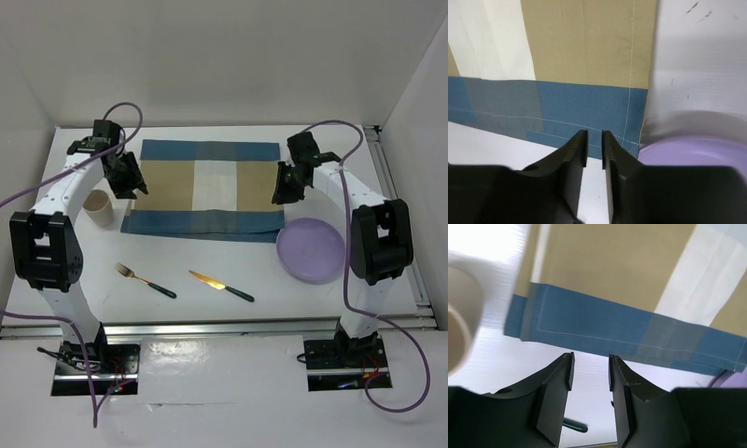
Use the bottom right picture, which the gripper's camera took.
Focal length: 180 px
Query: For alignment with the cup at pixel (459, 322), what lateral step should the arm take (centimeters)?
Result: Left 8.6 centimeters
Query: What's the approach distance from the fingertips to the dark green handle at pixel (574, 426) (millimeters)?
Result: 13 millimeters
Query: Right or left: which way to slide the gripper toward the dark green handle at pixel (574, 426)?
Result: Left
